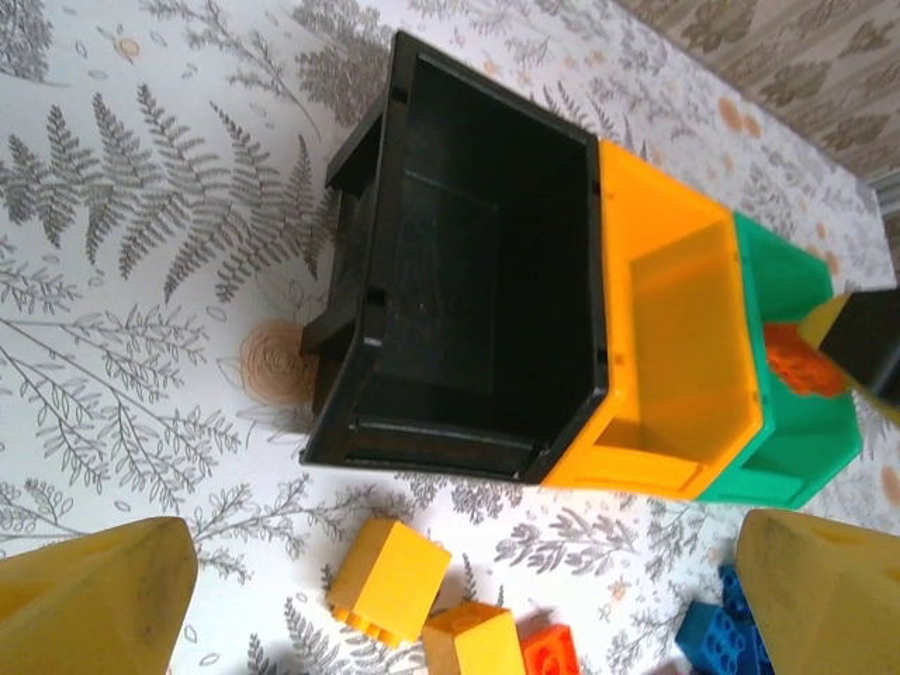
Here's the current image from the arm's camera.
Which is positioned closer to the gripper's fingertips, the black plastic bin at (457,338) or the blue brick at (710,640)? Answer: black plastic bin
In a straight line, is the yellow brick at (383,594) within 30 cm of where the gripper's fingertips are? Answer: Yes
